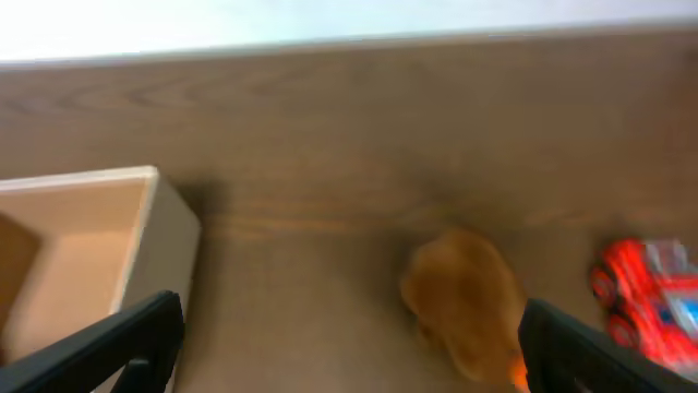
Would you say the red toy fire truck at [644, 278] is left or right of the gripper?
Right.
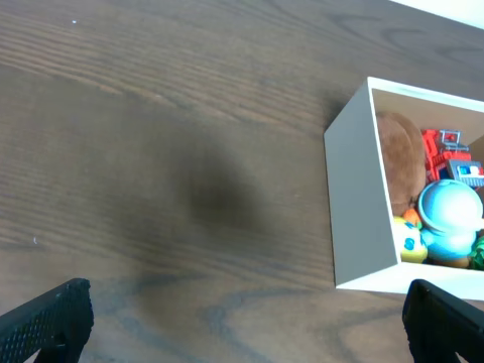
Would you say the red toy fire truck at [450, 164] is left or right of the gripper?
Right.
